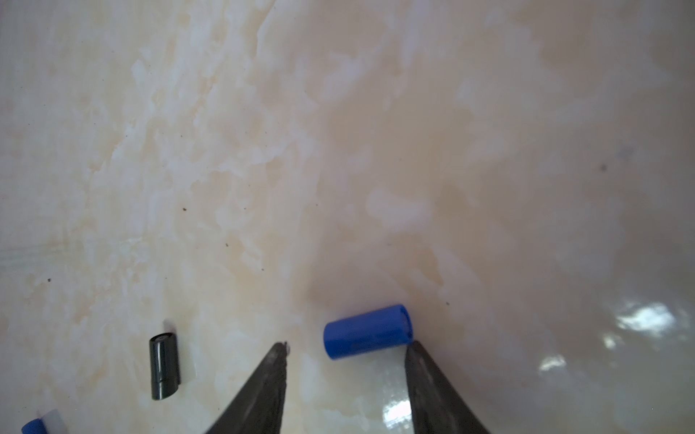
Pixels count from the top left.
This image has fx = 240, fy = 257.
Taking x as the pixel column, increasing rightward, which object would argmax over x return: the black cap at <165, 373> or the blue pen cap at <375, 330>?

the blue pen cap

To keep a tool well away from the black cap at <165, 373>, on which side of the blue pen cap at <375, 330> should it wait, left or right in the image?

right

Which would a lidar pulse from the camera bounce back from sooner: the blue pen cap at <375, 330> or the black cap at <165, 373>?

the blue pen cap

